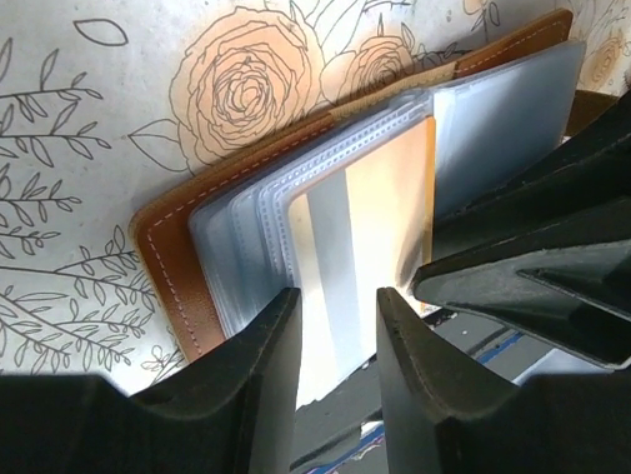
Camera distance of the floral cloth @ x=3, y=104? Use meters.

The depth is 0.092 meters.

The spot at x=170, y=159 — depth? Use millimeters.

It's about 118 millimeters away.

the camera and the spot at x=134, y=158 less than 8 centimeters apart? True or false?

false

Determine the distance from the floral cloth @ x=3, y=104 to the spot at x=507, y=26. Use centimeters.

Just about 14.8 centimeters.

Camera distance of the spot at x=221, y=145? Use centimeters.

Roughly 12.5 centimeters.

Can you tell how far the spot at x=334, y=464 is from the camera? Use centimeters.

The camera is 26.0 centimeters from the spot at x=334, y=464.

